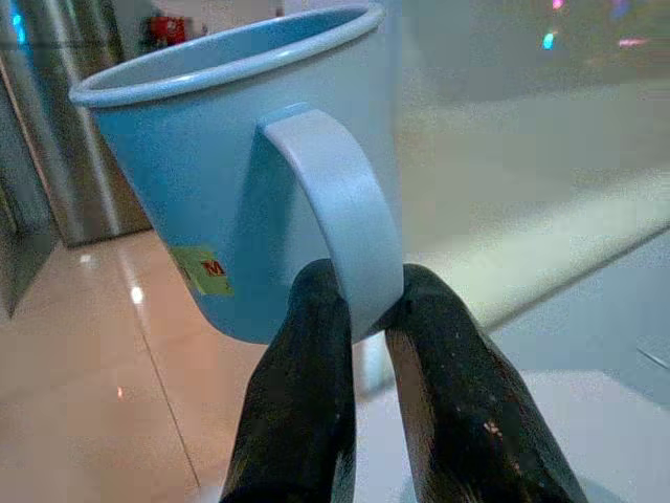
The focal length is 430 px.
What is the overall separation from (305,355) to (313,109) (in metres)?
0.06

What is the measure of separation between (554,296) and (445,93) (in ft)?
0.74

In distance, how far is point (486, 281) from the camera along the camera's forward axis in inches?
13.59

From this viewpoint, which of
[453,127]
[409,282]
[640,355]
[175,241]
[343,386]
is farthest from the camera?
[640,355]

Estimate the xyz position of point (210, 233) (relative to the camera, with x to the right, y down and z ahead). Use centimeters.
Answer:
(-3.2, -0.4, 11.1)

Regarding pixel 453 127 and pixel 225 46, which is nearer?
pixel 225 46

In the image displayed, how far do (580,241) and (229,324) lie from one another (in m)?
0.38

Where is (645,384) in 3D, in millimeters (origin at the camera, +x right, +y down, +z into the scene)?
(206, 89, 280)

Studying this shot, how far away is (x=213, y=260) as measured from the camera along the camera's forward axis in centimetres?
11.8

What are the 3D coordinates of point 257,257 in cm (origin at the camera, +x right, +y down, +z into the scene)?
(-2.1, 0.2, 11.5)

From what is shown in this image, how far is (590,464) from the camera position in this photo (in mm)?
231

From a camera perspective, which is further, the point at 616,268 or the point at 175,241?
the point at 616,268

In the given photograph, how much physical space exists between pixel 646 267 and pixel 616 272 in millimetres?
36

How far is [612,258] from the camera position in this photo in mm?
429

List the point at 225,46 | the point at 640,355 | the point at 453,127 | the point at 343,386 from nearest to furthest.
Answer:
the point at 343,386
the point at 225,46
the point at 453,127
the point at 640,355

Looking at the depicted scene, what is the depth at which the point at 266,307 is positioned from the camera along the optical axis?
127mm

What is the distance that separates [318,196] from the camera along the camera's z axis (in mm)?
73

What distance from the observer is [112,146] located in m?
0.11

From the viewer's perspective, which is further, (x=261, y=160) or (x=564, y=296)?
(x=564, y=296)

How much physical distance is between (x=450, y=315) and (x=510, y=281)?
1.055 ft

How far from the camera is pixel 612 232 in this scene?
0.44m

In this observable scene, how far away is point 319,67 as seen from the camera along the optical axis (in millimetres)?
92

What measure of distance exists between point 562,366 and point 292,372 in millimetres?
292
